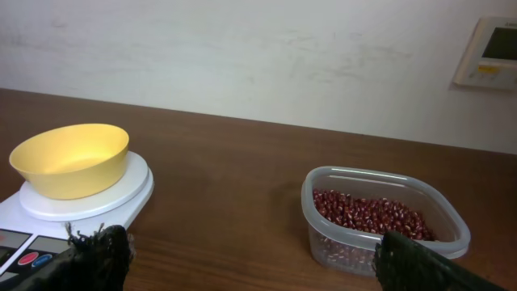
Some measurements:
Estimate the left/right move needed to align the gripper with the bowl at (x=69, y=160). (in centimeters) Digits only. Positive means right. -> -25.6
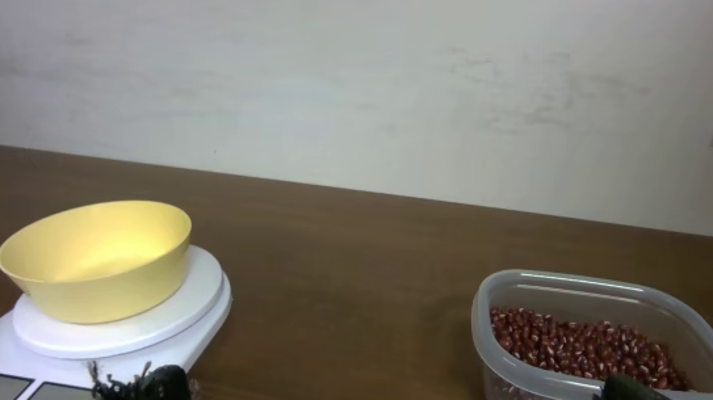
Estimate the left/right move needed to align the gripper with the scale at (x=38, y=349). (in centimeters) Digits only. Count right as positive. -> -24.1
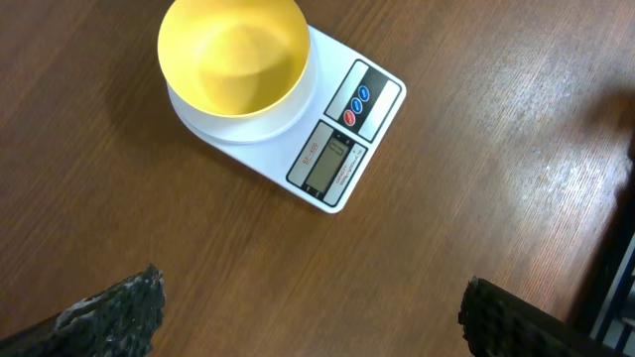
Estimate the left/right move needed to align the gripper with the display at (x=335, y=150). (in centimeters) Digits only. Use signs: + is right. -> 1.7
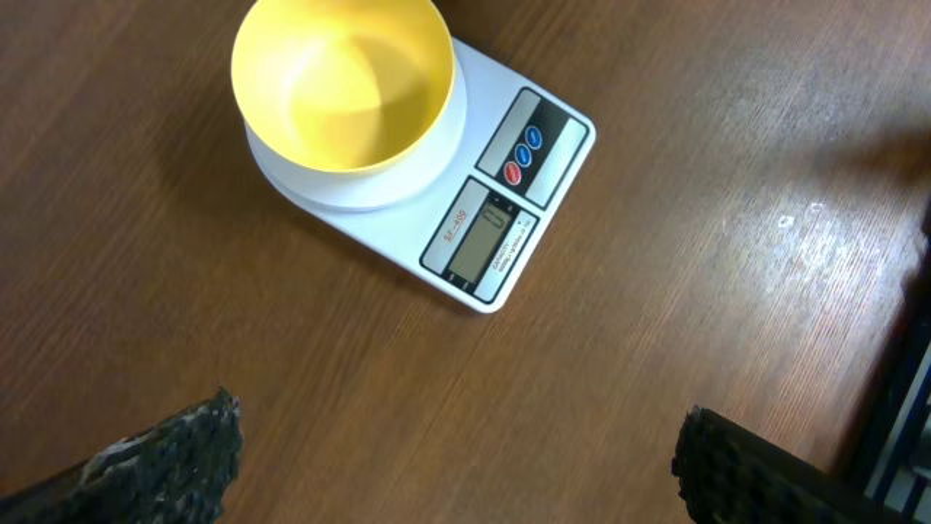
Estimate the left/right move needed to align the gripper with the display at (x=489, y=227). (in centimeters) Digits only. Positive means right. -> 1.5
